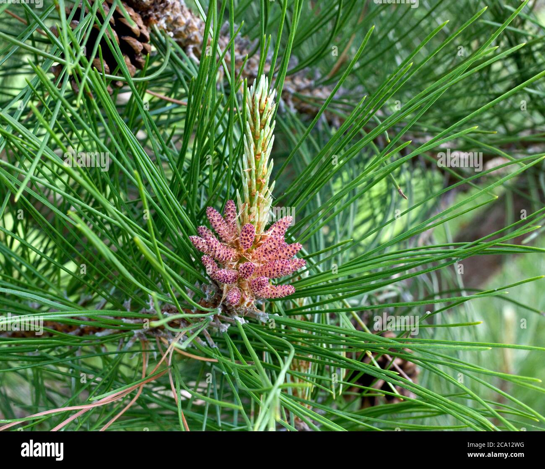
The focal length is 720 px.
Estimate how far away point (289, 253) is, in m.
0.346
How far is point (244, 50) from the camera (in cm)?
47.4
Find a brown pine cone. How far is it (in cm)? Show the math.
Position in the image: (383, 384)
Edges: (364, 407), (408, 350)
Span in the image = sqrt((408 - 364)**2 + (407 - 350)**2) = 72 px
Actual span ~ 4.8 cm
Depth = focal length * actual span / span in the image = 720 * 4.8 / 72 = 48.0 cm
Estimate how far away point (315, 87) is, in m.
0.514
